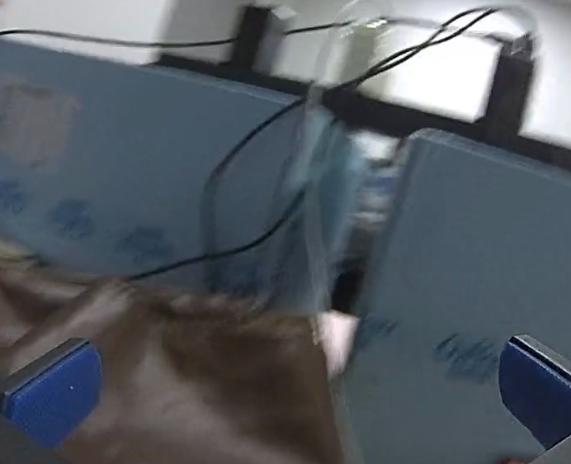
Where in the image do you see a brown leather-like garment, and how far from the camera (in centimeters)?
(169, 368), 32.9 centimeters

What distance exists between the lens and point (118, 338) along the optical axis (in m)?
0.327

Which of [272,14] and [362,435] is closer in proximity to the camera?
[362,435]

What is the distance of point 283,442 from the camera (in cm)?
30.4

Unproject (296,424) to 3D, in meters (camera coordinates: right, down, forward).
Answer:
(0.005, 0.102, 0.314)

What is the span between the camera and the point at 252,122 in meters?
0.439

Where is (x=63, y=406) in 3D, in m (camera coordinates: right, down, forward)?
(-0.045, 0.036, 0.117)

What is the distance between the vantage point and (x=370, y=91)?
49.7cm

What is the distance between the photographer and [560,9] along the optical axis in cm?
362.4

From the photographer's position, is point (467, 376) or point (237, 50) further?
point (237, 50)

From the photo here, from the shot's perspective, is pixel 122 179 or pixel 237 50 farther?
pixel 237 50

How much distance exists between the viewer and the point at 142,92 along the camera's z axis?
48.3 cm

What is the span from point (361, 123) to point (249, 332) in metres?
0.214

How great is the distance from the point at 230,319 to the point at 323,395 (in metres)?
0.070

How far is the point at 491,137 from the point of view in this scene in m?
0.450

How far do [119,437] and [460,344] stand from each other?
0.237 meters

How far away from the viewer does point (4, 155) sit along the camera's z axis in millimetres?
545

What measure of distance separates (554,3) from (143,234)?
3.987m
